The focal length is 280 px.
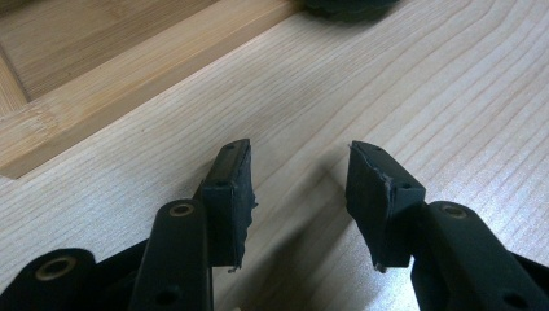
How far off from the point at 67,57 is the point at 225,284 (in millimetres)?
121

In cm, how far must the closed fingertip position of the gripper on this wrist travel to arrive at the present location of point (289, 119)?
2.5

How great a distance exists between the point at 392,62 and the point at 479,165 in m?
0.059

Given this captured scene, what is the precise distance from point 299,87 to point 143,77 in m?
0.068

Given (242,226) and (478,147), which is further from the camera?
(478,147)

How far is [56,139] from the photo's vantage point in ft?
0.359

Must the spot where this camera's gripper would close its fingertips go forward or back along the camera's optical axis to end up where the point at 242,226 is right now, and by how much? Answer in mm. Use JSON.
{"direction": "back", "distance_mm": 33}

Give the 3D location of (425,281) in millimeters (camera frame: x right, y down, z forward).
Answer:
(35, 29, 65)

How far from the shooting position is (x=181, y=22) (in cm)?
12.7

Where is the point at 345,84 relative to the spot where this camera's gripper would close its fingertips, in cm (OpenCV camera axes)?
(2.3, -4.0, 1.6)

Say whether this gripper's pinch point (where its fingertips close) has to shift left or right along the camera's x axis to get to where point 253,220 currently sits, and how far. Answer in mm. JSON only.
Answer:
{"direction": "left", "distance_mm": 18}

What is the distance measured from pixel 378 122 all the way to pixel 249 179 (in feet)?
0.217

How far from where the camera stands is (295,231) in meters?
0.106

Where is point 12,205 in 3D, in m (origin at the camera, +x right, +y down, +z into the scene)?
(-0.102, 0.019, 0.108)

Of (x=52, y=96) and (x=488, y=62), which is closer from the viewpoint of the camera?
(x=52, y=96)

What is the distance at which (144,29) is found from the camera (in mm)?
133

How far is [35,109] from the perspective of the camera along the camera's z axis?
111mm

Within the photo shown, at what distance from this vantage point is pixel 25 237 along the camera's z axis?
0.104 meters

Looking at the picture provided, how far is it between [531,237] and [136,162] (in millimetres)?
156

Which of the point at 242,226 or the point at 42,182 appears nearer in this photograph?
the point at 242,226

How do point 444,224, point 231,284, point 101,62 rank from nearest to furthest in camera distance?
point 444,224, point 231,284, point 101,62

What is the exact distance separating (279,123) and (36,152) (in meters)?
0.096

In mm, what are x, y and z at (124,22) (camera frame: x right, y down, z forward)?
(-72, -64, 134)

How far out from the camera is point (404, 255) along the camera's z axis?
0.075 metres

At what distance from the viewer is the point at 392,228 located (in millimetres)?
72

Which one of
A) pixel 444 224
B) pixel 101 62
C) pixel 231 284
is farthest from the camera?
pixel 101 62

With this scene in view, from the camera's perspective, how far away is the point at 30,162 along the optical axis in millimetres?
109
